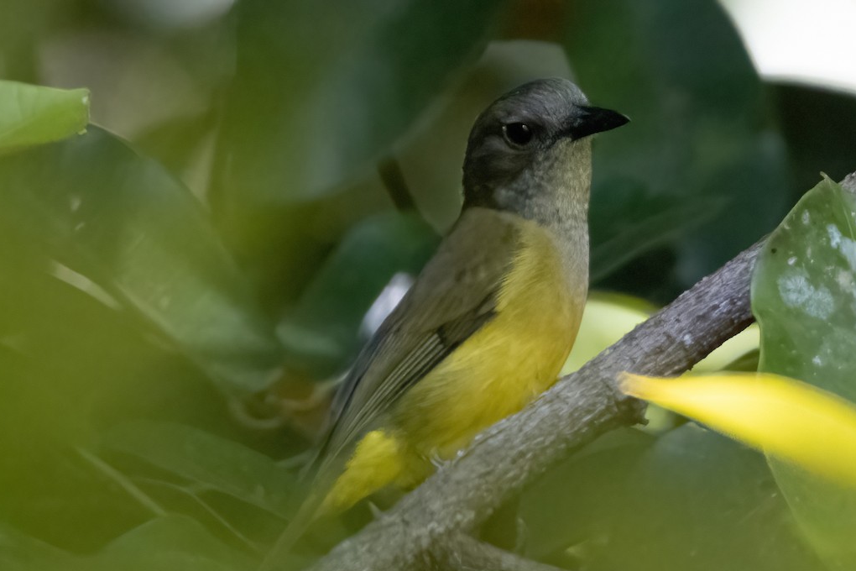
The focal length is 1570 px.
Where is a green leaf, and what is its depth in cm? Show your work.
Pixel: (208, 460)
Edges: (113, 428), (290, 493)
Span in pixels = √((290 - 113)² + (493 - 428)²) = 189 px
Actual span ≈ 5.8 cm
Distance from the camera = focal length · actual span / span in pixels = 1570 · 5.8 / 189 = 48.2 cm
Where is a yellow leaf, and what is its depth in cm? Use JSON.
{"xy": [794, 427], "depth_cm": 34.7}
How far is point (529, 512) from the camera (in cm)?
51.2
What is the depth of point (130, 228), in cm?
51.4
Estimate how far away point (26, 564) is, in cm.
42.5
